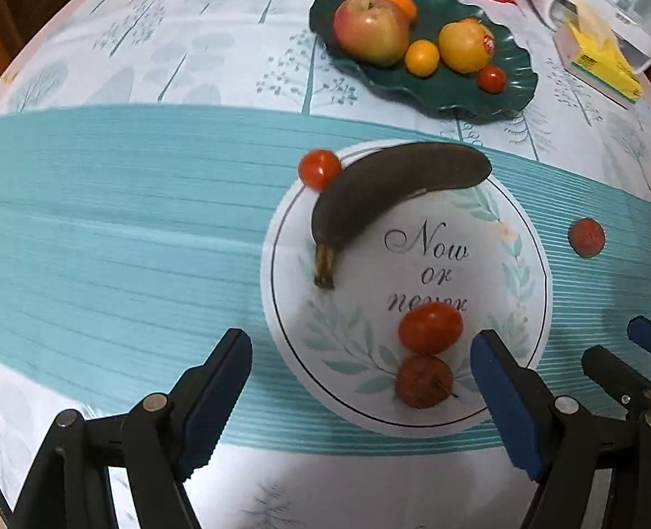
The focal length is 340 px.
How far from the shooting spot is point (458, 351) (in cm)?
19.6

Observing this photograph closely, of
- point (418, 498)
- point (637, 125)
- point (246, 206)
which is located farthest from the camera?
point (637, 125)

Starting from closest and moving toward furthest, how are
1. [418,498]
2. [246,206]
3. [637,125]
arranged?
[418,498] → [246,206] → [637,125]

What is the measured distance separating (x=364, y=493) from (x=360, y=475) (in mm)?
13

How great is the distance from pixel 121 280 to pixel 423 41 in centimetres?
30.5

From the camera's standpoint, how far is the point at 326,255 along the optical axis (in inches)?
7.76

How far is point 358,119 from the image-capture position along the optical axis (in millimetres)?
249

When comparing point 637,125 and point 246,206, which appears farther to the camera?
point 637,125

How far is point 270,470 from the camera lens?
164 mm

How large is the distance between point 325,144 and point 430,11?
262 mm

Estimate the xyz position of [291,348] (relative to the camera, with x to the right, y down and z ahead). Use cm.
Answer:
(-2.0, 4.8, 19.0)

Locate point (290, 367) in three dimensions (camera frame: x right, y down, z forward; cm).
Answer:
(-2.1, 5.8, 18.6)

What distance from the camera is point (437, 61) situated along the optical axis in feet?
0.823

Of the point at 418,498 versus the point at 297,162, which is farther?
the point at 297,162

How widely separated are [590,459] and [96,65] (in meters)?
0.445

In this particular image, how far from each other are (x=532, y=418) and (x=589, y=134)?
0.385 metres

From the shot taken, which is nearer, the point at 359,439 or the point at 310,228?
the point at 359,439

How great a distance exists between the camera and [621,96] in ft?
1.016

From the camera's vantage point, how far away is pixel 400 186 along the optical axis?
0.202 metres

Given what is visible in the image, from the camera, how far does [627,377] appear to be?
0.365 feet

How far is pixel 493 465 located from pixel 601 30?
21.18 inches

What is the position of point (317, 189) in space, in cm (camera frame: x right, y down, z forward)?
(-0.5, -4.6, 20.7)

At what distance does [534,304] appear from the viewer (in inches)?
8.26
